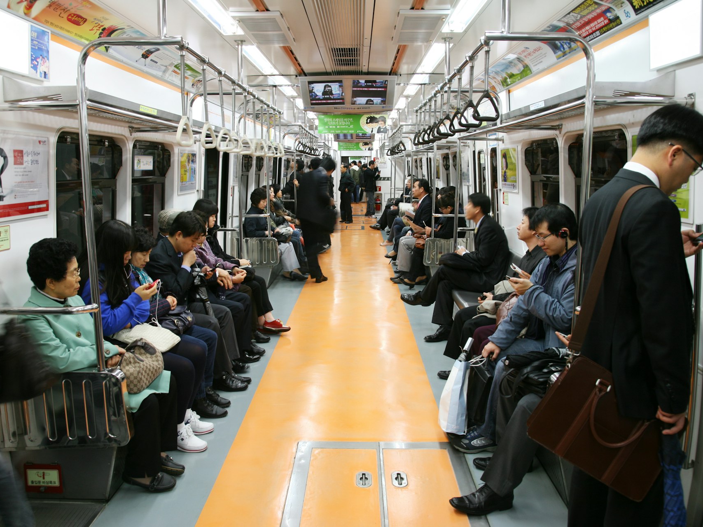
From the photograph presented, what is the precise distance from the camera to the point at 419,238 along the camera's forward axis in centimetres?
812

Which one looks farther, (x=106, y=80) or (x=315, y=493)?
(x=106, y=80)

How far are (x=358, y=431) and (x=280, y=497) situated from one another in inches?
36.1

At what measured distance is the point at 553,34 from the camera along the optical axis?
2.86 m

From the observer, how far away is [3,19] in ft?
9.66

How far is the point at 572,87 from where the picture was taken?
4.72 m

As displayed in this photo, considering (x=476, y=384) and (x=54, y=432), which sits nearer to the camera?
(x=54, y=432)

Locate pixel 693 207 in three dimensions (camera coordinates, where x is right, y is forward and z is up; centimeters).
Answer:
(172, 274, 28)

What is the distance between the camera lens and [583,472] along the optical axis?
81.4 inches

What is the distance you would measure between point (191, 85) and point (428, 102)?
3.08 m

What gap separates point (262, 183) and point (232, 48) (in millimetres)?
5730

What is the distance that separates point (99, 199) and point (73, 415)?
7.96 feet

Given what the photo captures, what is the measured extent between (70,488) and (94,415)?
0.58m

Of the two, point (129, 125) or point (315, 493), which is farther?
point (129, 125)

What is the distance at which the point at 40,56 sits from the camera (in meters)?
3.32

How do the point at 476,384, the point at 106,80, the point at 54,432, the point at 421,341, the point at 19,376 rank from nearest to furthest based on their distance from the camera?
1. the point at 19,376
2. the point at 54,432
3. the point at 476,384
4. the point at 106,80
5. the point at 421,341

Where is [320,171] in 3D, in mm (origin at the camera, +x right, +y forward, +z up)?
(-414, 7209, 1224)

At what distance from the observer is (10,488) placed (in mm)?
1939

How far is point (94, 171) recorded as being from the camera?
14.6 feet

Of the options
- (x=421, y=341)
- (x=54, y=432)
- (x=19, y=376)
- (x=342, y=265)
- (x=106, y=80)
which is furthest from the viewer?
(x=342, y=265)

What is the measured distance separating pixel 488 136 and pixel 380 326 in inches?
105

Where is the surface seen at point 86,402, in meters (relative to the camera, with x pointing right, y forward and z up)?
(-1.34, 2.74, -0.70)

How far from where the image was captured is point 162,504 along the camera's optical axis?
2968 millimetres
